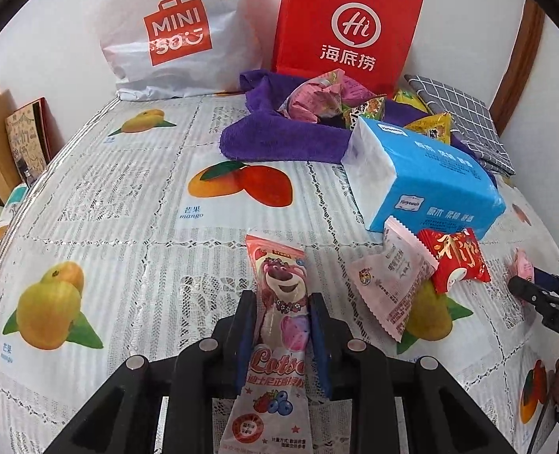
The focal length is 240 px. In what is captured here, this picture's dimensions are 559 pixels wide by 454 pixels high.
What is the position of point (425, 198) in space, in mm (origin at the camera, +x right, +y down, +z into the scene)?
(106, -22, 152)

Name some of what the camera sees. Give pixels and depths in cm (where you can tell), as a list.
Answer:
- blue tissue pack (426, 177): 14.3 cm
- red snack packet (456, 260): 14.5 cm
- white Miniso bag (174, 30)
- purple towel (284, 137): 20.6 cm
- pale pink packet (391, 284): 12.7 cm
- fruit-print tablecloth (126, 209): 15.4 cm

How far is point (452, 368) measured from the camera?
105mm

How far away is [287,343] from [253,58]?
393mm

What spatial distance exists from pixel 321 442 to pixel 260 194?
0.547 ft

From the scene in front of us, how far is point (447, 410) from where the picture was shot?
0.040 metres

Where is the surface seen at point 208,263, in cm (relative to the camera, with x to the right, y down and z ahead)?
(-4.2, 2.1, 13.7)

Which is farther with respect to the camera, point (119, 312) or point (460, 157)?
point (460, 157)

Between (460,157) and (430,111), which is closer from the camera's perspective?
(460,157)

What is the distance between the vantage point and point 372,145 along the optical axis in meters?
0.169

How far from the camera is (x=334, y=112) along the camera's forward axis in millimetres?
253

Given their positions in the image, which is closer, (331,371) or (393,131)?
(331,371)

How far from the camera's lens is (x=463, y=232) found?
0.167m

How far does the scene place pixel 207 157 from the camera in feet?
0.680

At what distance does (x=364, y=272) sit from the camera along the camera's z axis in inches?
5.11

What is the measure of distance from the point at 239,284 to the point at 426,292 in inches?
5.01

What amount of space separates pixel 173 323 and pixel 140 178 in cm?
13.1

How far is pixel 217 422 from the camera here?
7.9 centimetres
